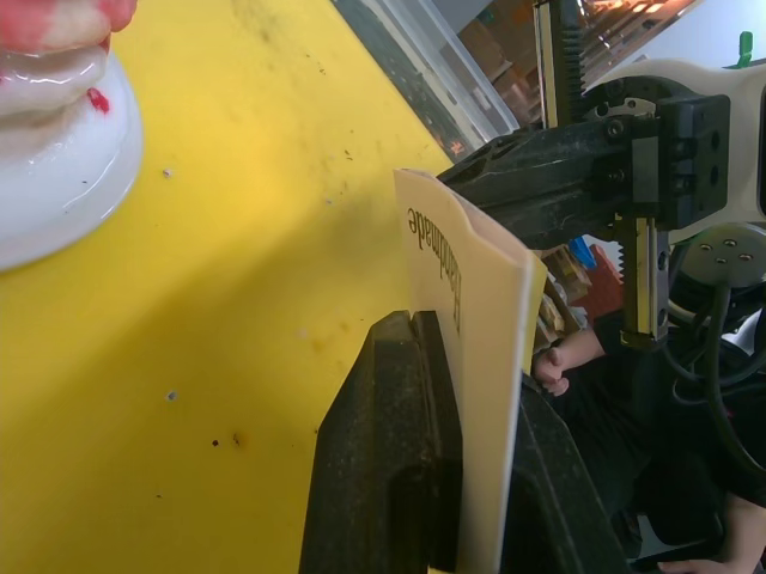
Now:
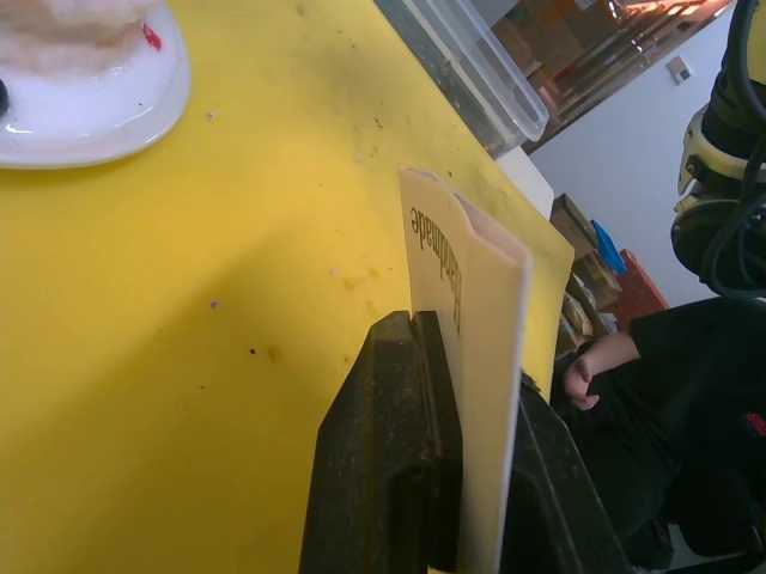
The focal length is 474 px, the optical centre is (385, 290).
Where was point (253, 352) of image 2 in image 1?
[215, 443]
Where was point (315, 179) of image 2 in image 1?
[281, 231]
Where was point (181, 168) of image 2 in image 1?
[134, 240]
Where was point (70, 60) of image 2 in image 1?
[2, 144]
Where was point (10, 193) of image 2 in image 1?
out of view
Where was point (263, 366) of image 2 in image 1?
[227, 460]
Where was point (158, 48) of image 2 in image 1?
[106, 111]
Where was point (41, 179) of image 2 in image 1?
out of view
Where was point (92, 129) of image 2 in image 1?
[31, 219]
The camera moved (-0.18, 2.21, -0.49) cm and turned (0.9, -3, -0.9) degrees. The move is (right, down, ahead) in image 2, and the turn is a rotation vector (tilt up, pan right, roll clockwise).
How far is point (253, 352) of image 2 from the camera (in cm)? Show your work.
In image 1: (215, 443)
Lens distortion: small
Without the rotation = (215, 443) rotated by (-0.9, 3, 0.9) degrees = (239, 446)
Shift in y = 446 - 352 = 94 px
Pixels from centre = 446 - 290 = 156 px
Depth = (focal length · move down - pixels from centre · move ahead) / shift = (474 · 2.21 - 156 · (-0.49)) / 94 = (1047.54 - (-76.44)) / 94 = 1123.98 / 94 = 12.0 cm
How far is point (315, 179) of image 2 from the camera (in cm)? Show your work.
In image 1: (281, 231)
Lens distortion: small
Without the rotation = (281, 231) rotated by (-0.9, 3, 0.9) degrees = (308, 238)
Shift in y = 238 - 179 = 59 px
Pixels from centre = 238 - 290 = -52 px
Depth = (focal length · move down - pixels from centre · move ahead) / shift = (474 · 2.21 - (-52) · (-0.49)) / 59 = (1047.54 - 25.48) / 59 = 1022.06 / 59 = 17.3 cm
